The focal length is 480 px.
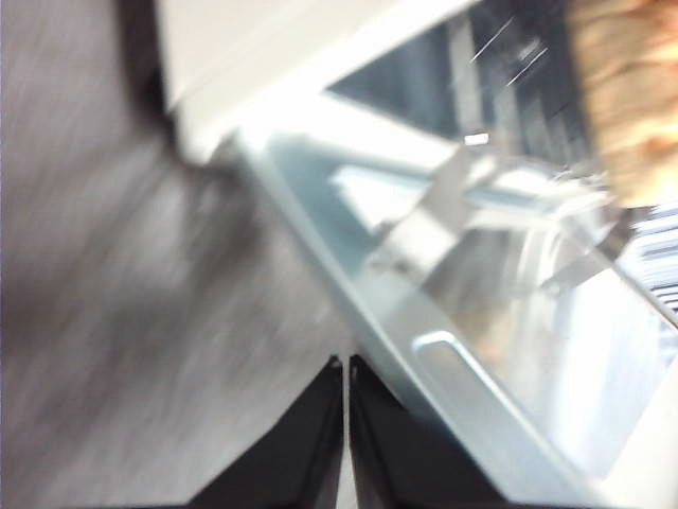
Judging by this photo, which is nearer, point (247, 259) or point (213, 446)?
point (213, 446)

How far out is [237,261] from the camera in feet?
0.61

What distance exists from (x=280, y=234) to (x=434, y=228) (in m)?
0.10

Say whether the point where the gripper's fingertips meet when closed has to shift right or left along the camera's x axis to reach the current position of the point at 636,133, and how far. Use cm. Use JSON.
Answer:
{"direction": "right", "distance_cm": 12.2}

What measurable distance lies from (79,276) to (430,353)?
10.3 centimetres

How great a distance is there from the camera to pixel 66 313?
0.442 ft

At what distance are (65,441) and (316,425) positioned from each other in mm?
84

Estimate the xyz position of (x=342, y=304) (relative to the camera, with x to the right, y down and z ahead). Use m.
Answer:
(-0.001, 0.014, 0.132)

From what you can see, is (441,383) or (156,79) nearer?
(441,383)

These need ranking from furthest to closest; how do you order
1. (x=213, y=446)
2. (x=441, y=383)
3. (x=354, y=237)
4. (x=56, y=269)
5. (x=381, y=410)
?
(x=354, y=237) > (x=213, y=446) > (x=56, y=269) > (x=441, y=383) > (x=381, y=410)

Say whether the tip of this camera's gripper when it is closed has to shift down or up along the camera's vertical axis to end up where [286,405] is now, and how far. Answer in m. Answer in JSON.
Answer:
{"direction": "down", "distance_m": 0.032}

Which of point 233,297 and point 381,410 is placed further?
point 233,297

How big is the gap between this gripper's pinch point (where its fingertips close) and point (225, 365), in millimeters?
59

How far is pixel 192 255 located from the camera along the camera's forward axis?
170 mm

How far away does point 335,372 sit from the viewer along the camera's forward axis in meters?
0.11

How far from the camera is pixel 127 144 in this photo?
0.16 m

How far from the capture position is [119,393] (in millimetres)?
141

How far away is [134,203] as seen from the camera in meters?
0.16

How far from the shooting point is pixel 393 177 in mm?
248

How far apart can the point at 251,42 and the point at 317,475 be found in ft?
0.29

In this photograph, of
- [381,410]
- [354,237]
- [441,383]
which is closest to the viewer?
[381,410]

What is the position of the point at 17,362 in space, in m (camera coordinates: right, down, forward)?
(-0.084, 0.027, 0.123)

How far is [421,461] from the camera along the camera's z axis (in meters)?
0.07

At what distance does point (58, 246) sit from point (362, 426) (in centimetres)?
10.3

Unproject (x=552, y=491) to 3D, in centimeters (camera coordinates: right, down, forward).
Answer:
(5.1, 5.9, 12.0)

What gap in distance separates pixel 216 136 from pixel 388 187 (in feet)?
0.43

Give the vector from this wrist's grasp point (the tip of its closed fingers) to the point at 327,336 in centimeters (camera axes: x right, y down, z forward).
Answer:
(-0.8, 1.0, 8.3)
